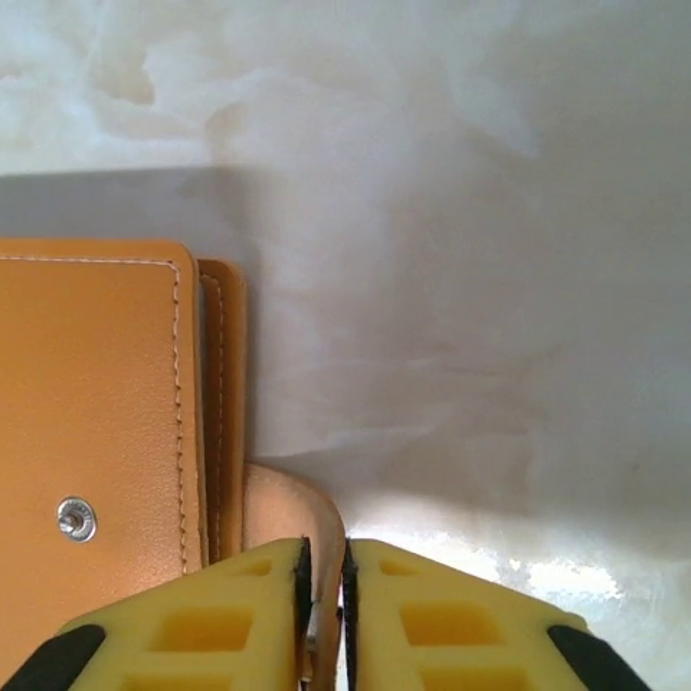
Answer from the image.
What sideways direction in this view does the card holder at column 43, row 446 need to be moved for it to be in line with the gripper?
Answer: right
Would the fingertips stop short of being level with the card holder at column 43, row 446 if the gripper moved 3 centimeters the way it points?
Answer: no
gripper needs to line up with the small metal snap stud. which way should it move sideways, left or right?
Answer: left
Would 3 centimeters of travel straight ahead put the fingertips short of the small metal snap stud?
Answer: no
